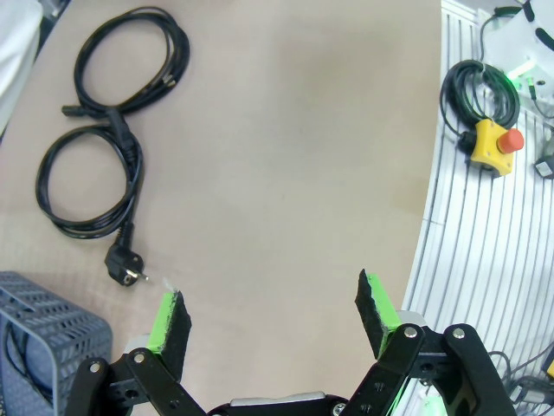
Which one is more distant from the lens: the surface at 498,32 or the surface at 172,126?
Answer: surface at 498,32
The surface at 285,199 — depth? Report lengths in m.
Answer: 0.331
For this image, determine the depth of the surface at 454,245. Report lengths in m.
Answer: 0.472
